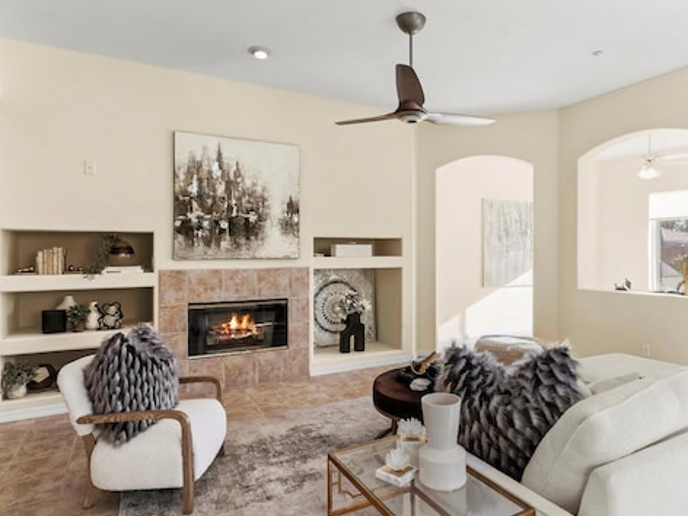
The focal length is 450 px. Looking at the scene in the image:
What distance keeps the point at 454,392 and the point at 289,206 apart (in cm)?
349

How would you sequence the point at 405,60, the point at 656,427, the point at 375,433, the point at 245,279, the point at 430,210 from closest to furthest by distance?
the point at 656,427
the point at 375,433
the point at 405,60
the point at 245,279
the point at 430,210

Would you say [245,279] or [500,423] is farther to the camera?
[245,279]

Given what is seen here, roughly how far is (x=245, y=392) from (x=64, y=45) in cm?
338

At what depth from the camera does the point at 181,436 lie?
2.47m

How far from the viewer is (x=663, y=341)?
13.7 ft

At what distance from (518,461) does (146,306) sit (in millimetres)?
4151

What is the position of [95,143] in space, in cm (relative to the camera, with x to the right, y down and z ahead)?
(-215, -100, 421)

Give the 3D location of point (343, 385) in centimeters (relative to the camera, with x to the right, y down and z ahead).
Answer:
(1, 129, 463)

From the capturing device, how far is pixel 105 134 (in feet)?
13.9

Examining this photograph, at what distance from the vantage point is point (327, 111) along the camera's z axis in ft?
16.8

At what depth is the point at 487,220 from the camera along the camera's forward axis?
276 inches

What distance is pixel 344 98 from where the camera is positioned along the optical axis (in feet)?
16.6

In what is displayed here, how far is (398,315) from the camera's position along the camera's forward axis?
218 inches

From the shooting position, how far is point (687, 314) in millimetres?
3969

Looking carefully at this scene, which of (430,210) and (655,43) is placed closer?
(655,43)

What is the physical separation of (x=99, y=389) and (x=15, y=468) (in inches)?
44.8

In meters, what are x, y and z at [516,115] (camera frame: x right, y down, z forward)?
(2.14, -1.76, 5.40)

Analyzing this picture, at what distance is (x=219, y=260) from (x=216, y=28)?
2.08 metres

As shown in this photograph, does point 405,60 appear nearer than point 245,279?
Yes

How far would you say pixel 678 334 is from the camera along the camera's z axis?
4.03 meters

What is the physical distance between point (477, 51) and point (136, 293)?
13.0 ft

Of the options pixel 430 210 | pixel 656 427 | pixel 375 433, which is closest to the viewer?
pixel 656 427
